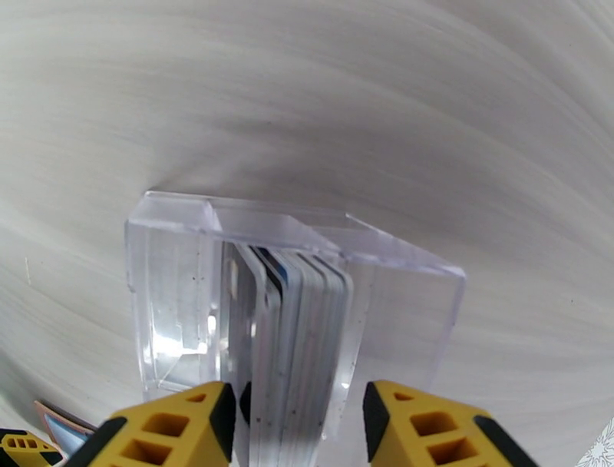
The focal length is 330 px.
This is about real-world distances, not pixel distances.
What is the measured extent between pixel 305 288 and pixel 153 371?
0.13 metres

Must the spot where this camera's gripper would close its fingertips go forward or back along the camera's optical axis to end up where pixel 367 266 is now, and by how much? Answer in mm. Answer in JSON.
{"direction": "forward", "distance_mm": 48}

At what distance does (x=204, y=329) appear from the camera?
14.4cm

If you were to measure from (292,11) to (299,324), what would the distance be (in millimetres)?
125

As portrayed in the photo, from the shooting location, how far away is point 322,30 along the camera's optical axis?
11.6 cm

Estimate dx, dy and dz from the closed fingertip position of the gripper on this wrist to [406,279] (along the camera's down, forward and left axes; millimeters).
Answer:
(-30, 50, -43)

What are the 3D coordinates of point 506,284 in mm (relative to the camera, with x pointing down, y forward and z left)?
(24, 142, -104)

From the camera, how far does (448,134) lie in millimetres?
127

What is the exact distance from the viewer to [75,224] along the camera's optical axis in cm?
13.3

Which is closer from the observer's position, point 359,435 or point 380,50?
point 380,50

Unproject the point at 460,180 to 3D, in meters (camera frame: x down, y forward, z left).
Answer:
(-0.026, 0.131, -0.069)

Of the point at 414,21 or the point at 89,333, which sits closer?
the point at 414,21

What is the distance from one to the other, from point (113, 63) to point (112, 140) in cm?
4.0

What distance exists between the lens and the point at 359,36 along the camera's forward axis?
0.12 meters

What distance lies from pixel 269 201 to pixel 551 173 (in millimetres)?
147

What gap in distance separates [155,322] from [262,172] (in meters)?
0.09

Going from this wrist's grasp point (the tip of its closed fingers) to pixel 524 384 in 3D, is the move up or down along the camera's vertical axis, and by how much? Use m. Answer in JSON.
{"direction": "down", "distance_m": 0.048}

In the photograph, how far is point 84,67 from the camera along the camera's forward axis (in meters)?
0.12

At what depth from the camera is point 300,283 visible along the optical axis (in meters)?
0.07

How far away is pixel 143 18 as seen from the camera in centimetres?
11.1

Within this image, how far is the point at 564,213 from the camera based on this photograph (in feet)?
0.44

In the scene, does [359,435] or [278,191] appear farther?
[359,435]

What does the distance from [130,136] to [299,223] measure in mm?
87

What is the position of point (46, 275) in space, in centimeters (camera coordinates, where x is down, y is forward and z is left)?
(2.2, 13.9, 15.2)

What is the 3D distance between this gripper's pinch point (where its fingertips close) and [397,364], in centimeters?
7.6
